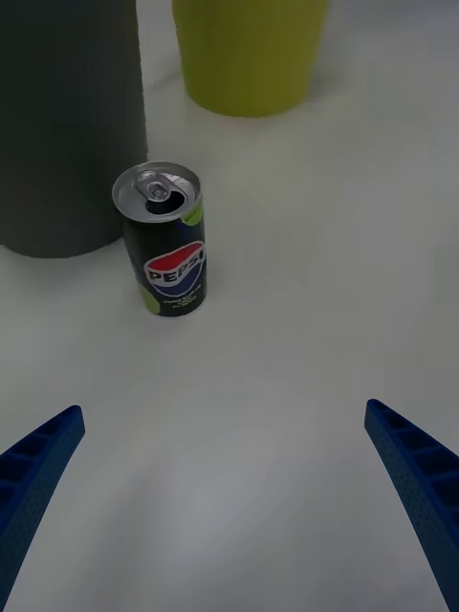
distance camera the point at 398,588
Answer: 19.8 cm
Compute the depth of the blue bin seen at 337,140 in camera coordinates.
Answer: Not found
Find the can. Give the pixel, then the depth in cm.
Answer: 164,240, 21.9 cm
